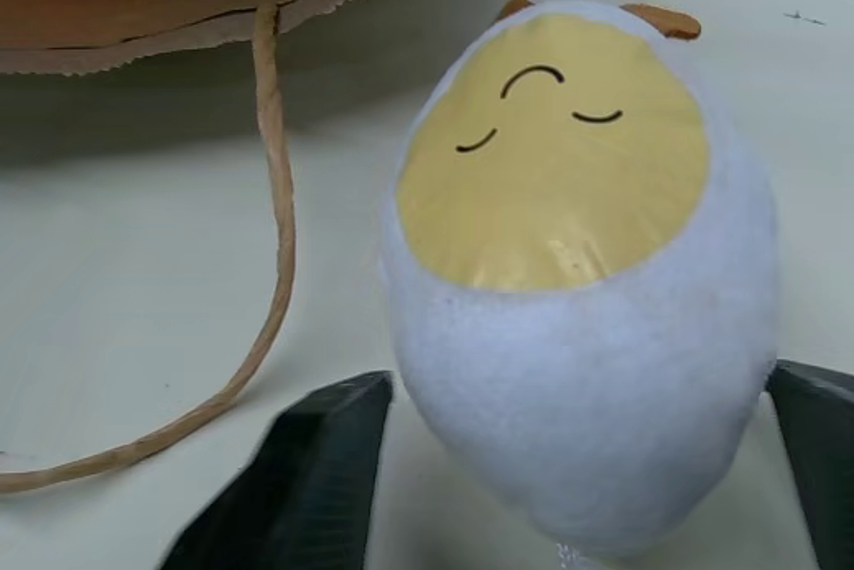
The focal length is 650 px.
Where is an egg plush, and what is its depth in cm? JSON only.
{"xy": [580, 261], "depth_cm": 7.9}
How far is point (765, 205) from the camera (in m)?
0.096
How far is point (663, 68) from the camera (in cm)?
10.2
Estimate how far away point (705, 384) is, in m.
0.080
